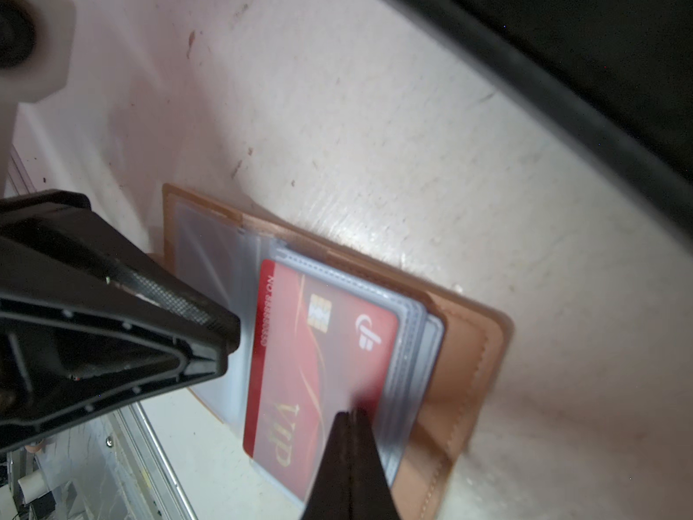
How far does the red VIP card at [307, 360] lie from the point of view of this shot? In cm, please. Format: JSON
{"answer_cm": 10}
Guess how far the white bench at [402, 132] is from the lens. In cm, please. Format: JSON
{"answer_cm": 8}
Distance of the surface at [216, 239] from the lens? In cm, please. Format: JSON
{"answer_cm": 13}
